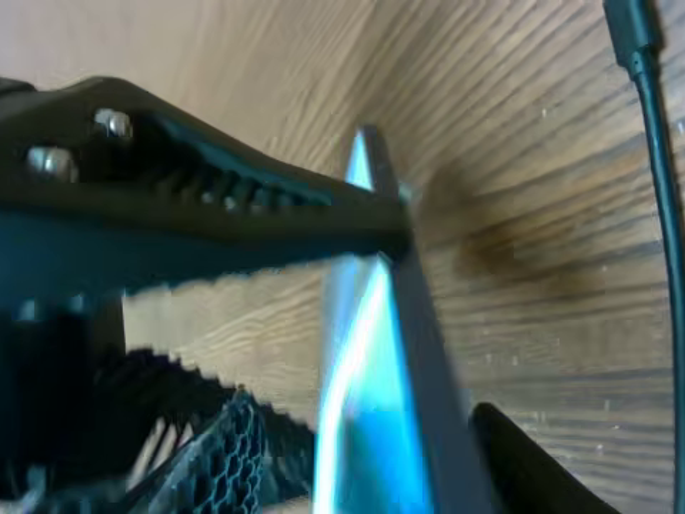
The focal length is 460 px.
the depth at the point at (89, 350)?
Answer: around 0.139 meters
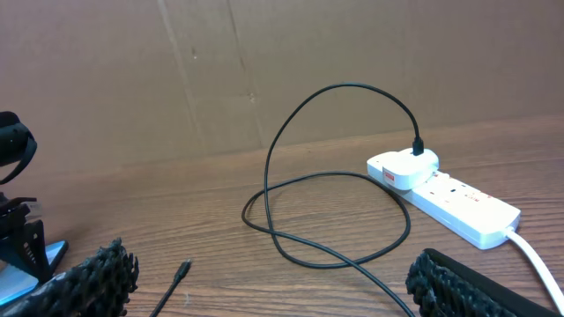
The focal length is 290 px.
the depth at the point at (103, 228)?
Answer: around 0.486 meters
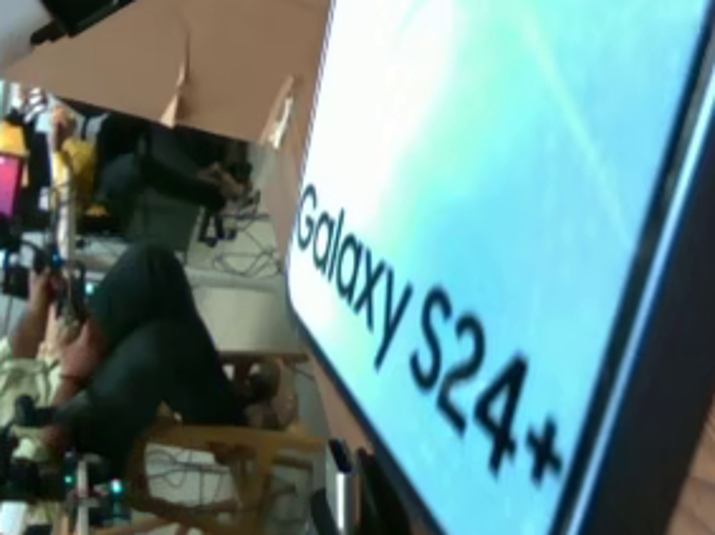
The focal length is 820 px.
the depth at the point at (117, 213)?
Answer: around 2.859 meters
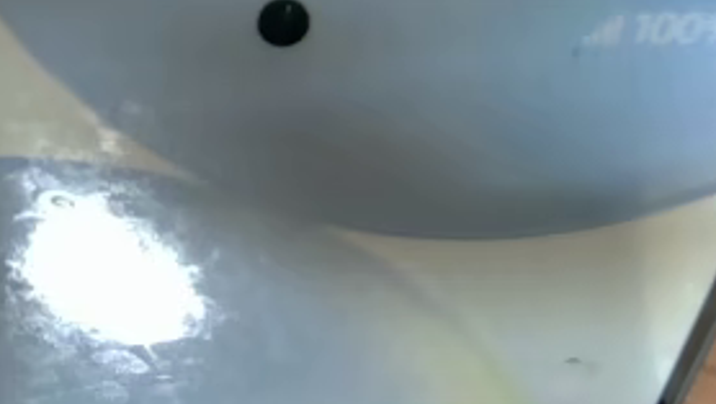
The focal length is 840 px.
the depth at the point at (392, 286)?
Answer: around 0.069 meters
